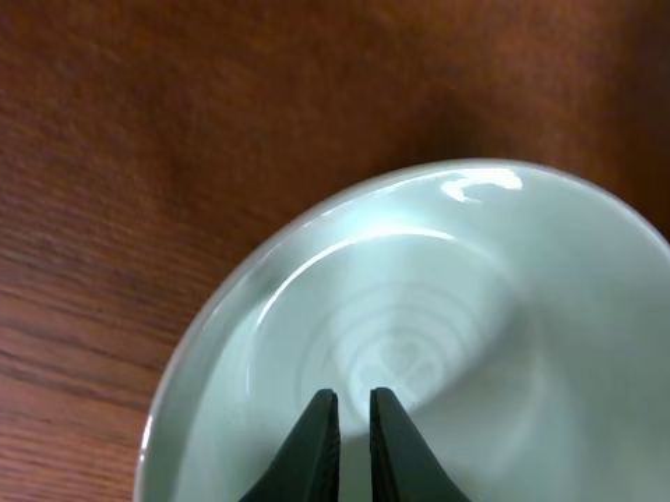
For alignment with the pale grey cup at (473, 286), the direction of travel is right.
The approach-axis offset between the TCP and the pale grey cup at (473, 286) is 42 millimeters.
